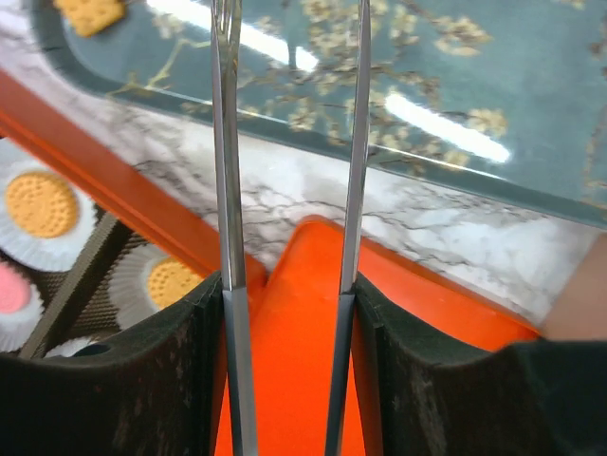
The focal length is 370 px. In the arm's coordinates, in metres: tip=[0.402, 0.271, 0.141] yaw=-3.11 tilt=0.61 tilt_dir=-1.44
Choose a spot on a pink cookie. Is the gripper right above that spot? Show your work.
Pink cookie: pixel (15, 292)
Where the gripper would land: (312, 214)
Error right in the picture ≈ -0.235 m
Error up in the picture ≈ -0.059 m
Picture right, in the arm's axes = (cos(yaw), sin(yaw)) = (cos(-3.11), sin(-3.11)) = (-1.000, -0.032)
Picture up, in the arm's axes = (-sin(yaw), cos(yaw)) = (0.032, -1.000)
Move = error right × picture right + error up × picture up = -0.235 × (-1.000, -0.032) + (-0.059) × (0.032, -1.000) = (0.233, 0.067) m
Target = tip + move = (0.402, 0.271) + (0.233, 0.067) = (0.635, 0.338) m
Distance to move = √(0.233² + 0.067²) = 0.242 m
Lined up (within 0.02 m)? 0.242 ≥ 0.02, so no
